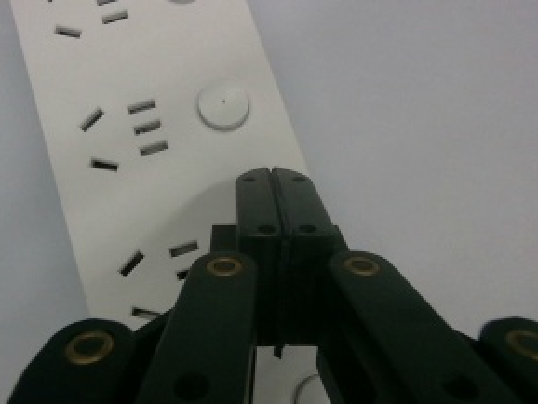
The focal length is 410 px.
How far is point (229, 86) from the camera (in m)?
0.12
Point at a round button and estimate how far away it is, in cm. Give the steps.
Position in the image: (222, 105)
Edge pixels: (198, 107), (248, 107)
Size in pixels = 248 - 198 = 50 px
True size ~ 1.4 cm
Depth = focal length * true size / size in pixels = 410 * 1.4 / 50 = 11.5 cm
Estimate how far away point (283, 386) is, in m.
0.09
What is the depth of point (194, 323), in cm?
6.2
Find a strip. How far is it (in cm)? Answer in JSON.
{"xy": [127, 120], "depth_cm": 11.7}
